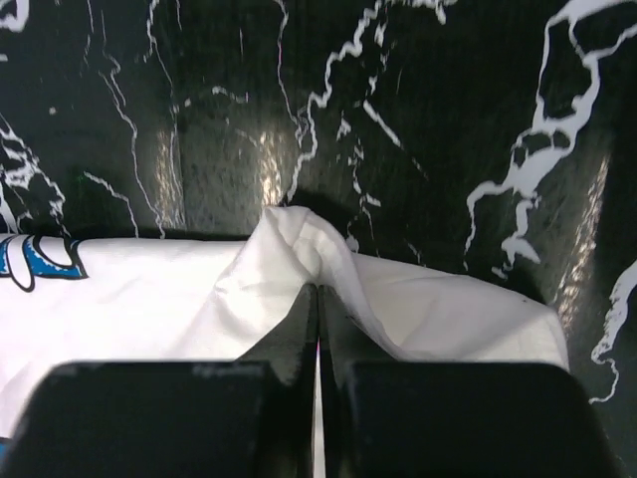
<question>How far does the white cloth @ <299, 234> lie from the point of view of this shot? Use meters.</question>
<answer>0.141 m from the camera.</answer>
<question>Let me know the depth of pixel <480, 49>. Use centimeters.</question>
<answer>Its depth is about 11.1 cm.</answer>
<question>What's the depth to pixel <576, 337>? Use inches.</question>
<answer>Roughly 5.4 in from the viewpoint.</answer>
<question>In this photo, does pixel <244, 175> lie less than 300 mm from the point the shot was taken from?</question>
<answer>Yes.</answer>
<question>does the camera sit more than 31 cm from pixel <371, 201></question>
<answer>No.</answer>
